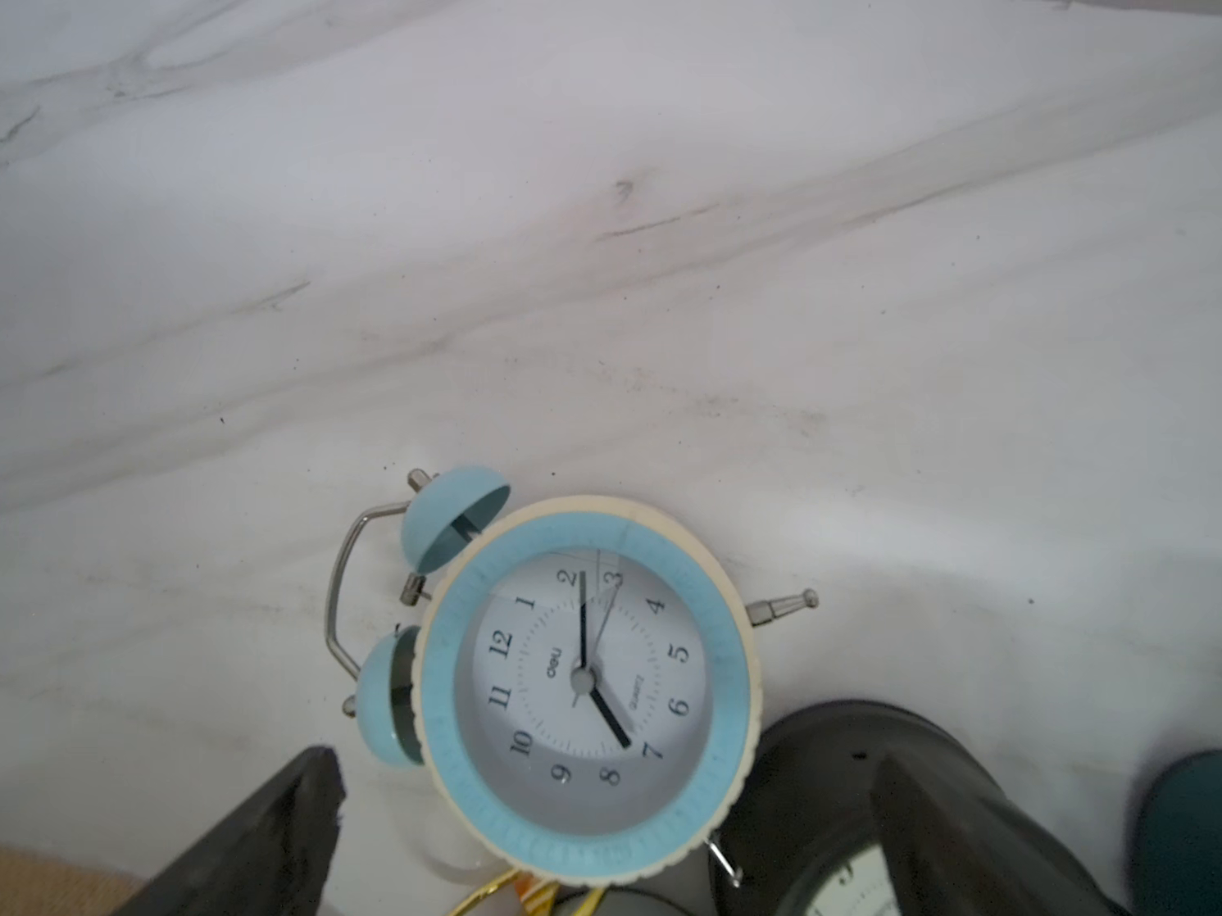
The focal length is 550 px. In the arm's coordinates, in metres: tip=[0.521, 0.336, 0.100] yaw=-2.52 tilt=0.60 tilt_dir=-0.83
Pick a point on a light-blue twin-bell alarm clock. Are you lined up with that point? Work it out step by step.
Light-blue twin-bell alarm clock: at (585, 682)
Where the gripper would land, going straight down: (617, 734)
Error right in the picture ~ -0.007 m
Error up in the picture ~ 0.010 m
Picture right, in the arm's axes = (cos(yaw), sin(yaw)) = (cos(-2.52), sin(-2.52)) = (-0.813, -0.582)
Picture up, in the arm's axes = (-sin(yaw), cos(yaw)) = (0.582, -0.813)
Move = error right * picture right + error up * picture up = -0.007 * (-0.813, -0.582) + 0.010 * (0.582, -0.813) = (0.012, -0.004) m
Target = tip + move = (0.521, 0.336) + (0.012, -0.004) = (0.533, 0.332) m
Length of the move = sqrt(0.012**2 + (-0.004)**2) = 0.013 m
Lined up (within 0.02 m)? 0.013 < 0.02, so yes
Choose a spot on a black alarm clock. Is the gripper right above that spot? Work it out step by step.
Black alarm clock: at (823, 792)
Where the gripper would land, going straight down: (617, 734)
Error right in the picture ~ 0.049 m
Error up in the picture ~ -0.016 m
Picture right, in the arm's axes = (cos(yaw), sin(yaw)) = (cos(-2.52), sin(-2.52)) = (-0.813, -0.582)
Picture up, in the arm's axes = (-sin(yaw), cos(yaw)) = (0.582, -0.813)
Move = error right * picture right + error up * picture up = 0.049 * (-0.813, -0.582) + (-0.016) * (0.582, -0.813) = (-0.049, -0.016) m
Target = tip + move = (0.521, 0.336) + (-0.049, -0.016) = (0.472, 0.320) m
Length of the move = sqrt((-0.049)**2 + (-0.016)**2) = 0.052 m
Lined up (within 0.02 m)? 0.052 >= 0.02, so no
